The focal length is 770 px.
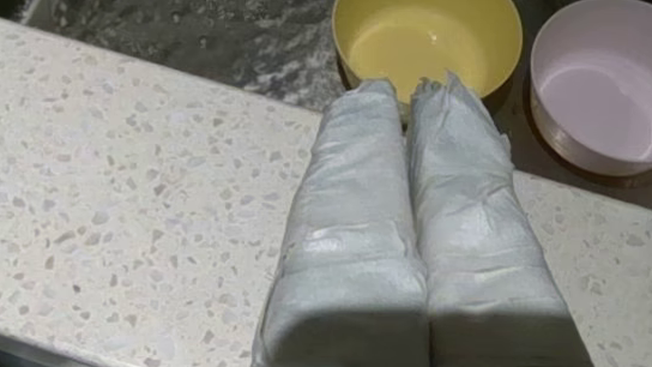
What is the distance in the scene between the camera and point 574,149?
0.46 m

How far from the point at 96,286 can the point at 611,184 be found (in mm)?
358

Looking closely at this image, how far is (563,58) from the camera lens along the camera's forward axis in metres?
0.50

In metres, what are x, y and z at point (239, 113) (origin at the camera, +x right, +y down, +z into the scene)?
(-0.028, -0.023, 0.248)

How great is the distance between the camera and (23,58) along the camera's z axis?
0.833 feet

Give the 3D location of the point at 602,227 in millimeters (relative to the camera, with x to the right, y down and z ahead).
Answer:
(86, 14, 240)

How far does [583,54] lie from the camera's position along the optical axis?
504 millimetres

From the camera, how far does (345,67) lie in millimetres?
493

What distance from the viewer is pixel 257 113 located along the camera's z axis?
0.813ft

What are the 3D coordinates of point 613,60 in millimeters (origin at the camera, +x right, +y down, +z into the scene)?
(189, -81, 505)

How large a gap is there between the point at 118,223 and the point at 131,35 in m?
0.32

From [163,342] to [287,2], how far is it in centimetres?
35.9

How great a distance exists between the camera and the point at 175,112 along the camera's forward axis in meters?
0.25

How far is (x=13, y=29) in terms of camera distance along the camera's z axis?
259mm

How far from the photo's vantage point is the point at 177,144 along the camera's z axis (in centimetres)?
24.4
